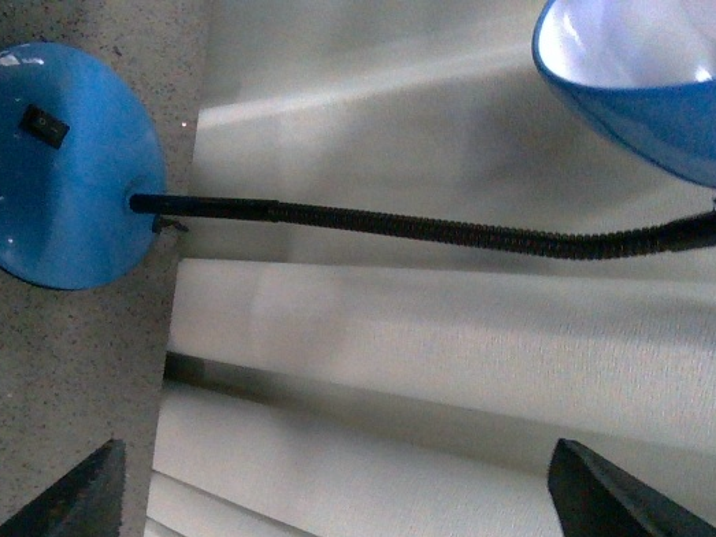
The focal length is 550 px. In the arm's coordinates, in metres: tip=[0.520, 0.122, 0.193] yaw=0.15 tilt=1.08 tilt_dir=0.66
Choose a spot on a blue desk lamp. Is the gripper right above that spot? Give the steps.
Blue desk lamp: pixel (55, 165)
Going straight down, the gripper lands: left of the picture
Gap right in the picture: about 0.104 m
Gap up in the picture: about 0.098 m
Picture right, in the arm's axes = (cos(yaw), sin(yaw)) = (cos(0.15), sin(0.15)) = (0.989, 0.149)
Picture up, in the arm's axes = (-sin(yaw), cos(yaw)) = (-0.149, 0.989)
Move = gap right * picture right + gap up * picture up = 0.104 * (0.989, 0.149) + 0.098 * (-0.149, 0.989) = (0.088, 0.112) m
New position = tip + move = (0.520, 0.122) + (0.088, 0.112) = (0.608, 0.234) m
Length of the move = sqrt(0.088^2 + 0.112^2) = 0.142 m
Lined up (within 0.02 m)? 0.142 >= 0.02, so no
